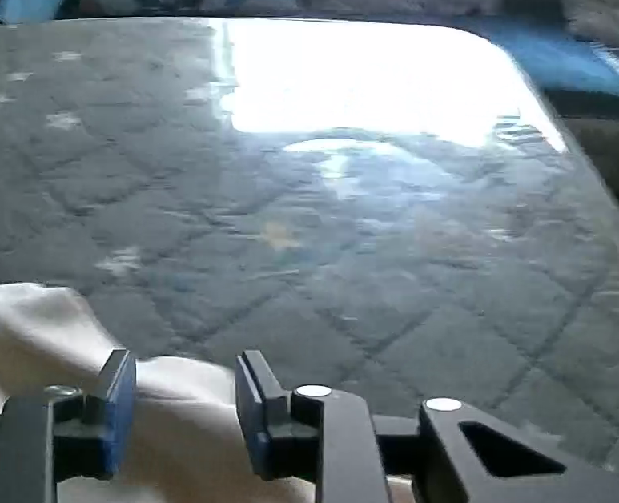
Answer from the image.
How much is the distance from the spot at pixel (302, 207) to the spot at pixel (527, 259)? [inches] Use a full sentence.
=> The 3D distance between the spot at pixel (302, 207) and the spot at pixel (527, 259) comes to 4.9 inches.
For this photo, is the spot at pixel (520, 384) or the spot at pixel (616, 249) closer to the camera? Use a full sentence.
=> Depth-wise, of the spot at pixel (520, 384) and the spot at pixel (616, 249), the nearer is the spot at pixel (520, 384).
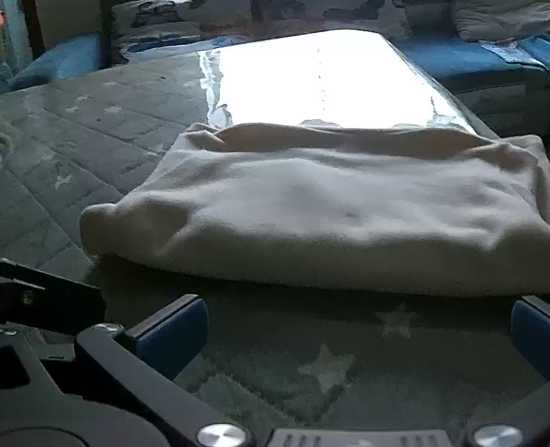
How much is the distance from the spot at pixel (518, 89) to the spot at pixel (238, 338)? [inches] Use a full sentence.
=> The 3D distance between the spot at pixel (518, 89) and the spot at pixel (238, 338) comes to 62.6 inches.
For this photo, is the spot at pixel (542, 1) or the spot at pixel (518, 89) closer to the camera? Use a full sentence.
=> Depth-wise, of the spot at pixel (542, 1) and the spot at pixel (518, 89), the nearer is the spot at pixel (518, 89).
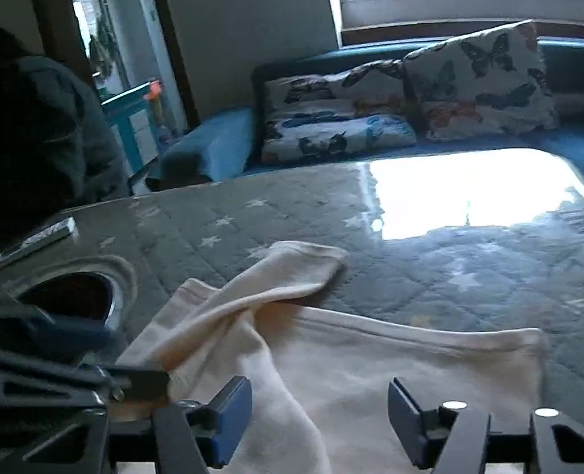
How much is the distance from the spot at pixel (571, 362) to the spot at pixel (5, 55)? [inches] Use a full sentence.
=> The 3D distance between the spot at pixel (571, 362) and the spot at pixel (5, 55) comes to 40.2 inches.
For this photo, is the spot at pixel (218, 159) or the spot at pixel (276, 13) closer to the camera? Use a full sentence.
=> Depth-wise, of the spot at pixel (218, 159) and the spot at pixel (276, 13), the nearer is the spot at pixel (218, 159).
